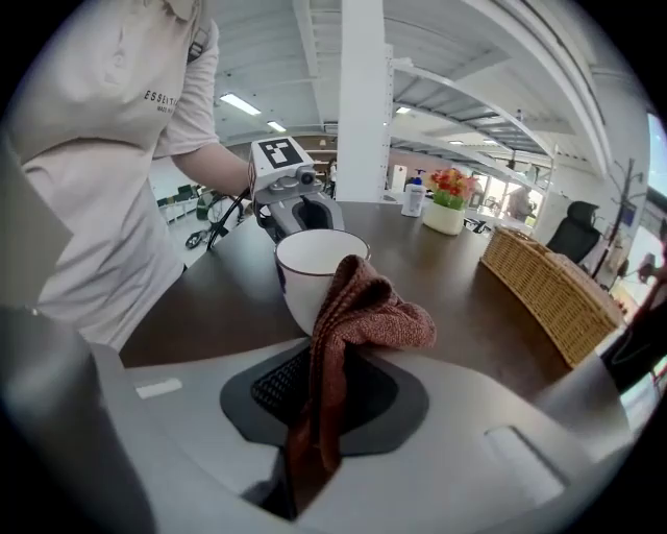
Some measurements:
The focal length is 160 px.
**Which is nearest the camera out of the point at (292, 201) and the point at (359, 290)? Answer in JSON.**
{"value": "point at (359, 290)"}

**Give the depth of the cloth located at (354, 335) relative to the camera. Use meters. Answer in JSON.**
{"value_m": 0.085}

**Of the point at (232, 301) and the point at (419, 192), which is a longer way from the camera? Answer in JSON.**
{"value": "point at (419, 192)"}

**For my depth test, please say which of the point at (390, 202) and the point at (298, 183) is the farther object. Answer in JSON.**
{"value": "point at (390, 202)"}

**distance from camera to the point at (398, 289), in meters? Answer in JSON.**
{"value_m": 0.219}

